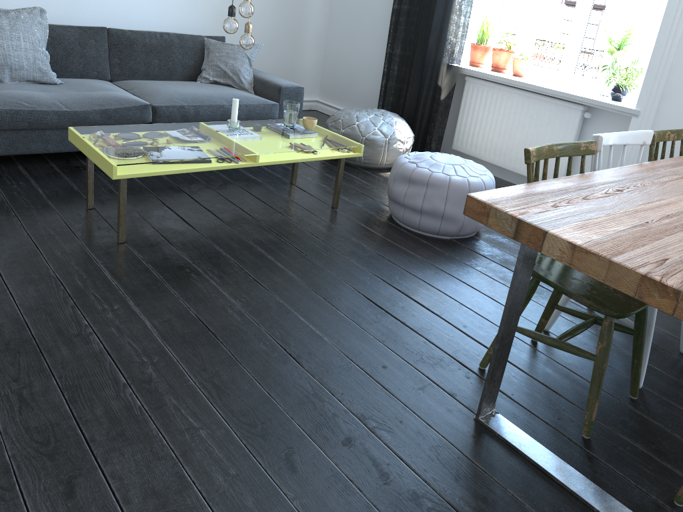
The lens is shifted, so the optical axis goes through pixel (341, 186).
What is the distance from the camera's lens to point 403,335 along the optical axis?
2.25 metres

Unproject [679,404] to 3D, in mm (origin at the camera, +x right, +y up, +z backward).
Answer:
(1199, -774, -2081)

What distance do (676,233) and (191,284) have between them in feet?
5.67

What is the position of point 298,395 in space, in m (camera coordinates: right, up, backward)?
(-0.13, -0.65, -1.84)

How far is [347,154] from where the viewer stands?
3249 mm

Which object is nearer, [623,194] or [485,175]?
[623,194]

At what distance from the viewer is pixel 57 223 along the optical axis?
8.97 feet

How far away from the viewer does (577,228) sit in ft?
5.03

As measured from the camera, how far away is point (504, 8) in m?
4.80

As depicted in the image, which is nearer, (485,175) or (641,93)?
(485,175)

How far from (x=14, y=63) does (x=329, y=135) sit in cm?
820

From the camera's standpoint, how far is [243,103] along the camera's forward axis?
4.10m

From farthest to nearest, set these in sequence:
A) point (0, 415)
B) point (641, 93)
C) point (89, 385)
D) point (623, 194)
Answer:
point (641, 93) → point (623, 194) → point (89, 385) → point (0, 415)

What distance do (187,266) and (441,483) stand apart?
1.39m

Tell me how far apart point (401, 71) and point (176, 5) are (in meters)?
1.91

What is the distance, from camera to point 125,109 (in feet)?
11.7

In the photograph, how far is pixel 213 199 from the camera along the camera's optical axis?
10.8ft

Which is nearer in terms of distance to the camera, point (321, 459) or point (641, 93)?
point (321, 459)

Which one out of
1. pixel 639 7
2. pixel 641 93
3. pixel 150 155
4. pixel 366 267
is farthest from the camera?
pixel 150 155

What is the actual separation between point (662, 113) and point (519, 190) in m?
2.27

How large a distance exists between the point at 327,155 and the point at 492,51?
2.07 metres

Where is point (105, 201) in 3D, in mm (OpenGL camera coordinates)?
(-1222, -81, -3044)

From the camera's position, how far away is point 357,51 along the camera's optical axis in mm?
5480
